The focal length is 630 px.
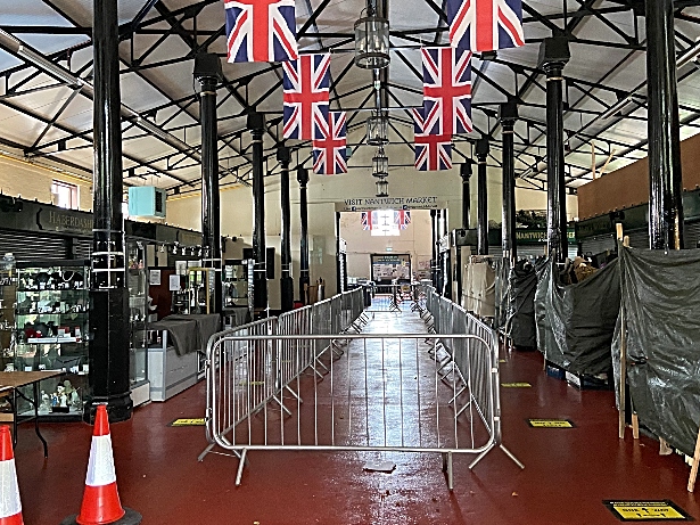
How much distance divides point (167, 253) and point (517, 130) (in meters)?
15.9

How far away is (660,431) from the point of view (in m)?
5.62

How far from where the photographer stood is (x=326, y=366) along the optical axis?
1211cm

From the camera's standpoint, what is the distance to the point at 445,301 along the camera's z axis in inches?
504

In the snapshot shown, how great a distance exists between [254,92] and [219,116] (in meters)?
1.46

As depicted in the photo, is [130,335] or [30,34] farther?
[30,34]

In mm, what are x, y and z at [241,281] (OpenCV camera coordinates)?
(-3071, 549, 17981)

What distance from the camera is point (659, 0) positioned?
7.38 m

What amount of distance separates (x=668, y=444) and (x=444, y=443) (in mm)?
2090

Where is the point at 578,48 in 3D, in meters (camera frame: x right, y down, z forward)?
(5.64, -5.28, 15.72)

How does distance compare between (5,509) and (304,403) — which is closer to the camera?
(5,509)

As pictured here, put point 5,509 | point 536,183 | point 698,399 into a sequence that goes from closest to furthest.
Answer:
point 5,509 → point 698,399 → point 536,183

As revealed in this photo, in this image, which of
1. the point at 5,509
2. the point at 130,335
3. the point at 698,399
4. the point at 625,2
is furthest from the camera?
the point at 625,2

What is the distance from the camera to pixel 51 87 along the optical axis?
13838 mm

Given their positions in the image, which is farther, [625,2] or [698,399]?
[625,2]

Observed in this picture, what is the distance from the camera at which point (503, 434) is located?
6993 millimetres

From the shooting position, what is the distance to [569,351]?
9.12 meters

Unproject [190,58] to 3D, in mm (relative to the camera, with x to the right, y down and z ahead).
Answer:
(-3429, -4383, 13609)

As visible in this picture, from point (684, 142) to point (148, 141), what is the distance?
53.1ft

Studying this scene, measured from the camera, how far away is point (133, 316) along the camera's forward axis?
854cm

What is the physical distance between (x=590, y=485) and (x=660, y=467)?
896mm

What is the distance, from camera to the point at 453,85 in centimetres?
1150

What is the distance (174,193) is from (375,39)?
25732mm
